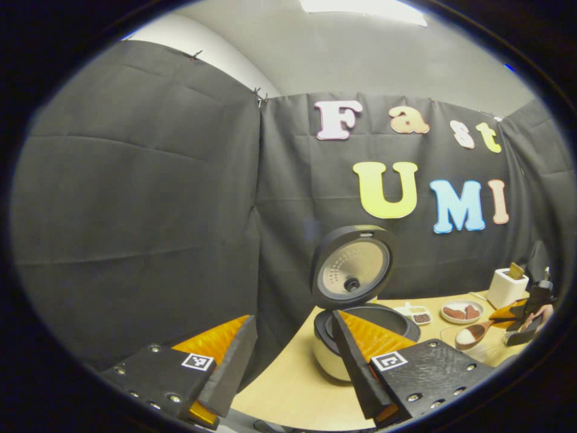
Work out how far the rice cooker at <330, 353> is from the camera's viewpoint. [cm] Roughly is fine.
32 cm.
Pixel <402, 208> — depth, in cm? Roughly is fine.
85 cm.
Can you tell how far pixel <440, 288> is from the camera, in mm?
721 mm.
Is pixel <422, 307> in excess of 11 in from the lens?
Yep.
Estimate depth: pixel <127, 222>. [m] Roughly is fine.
0.44 m.
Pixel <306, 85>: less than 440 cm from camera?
Yep.
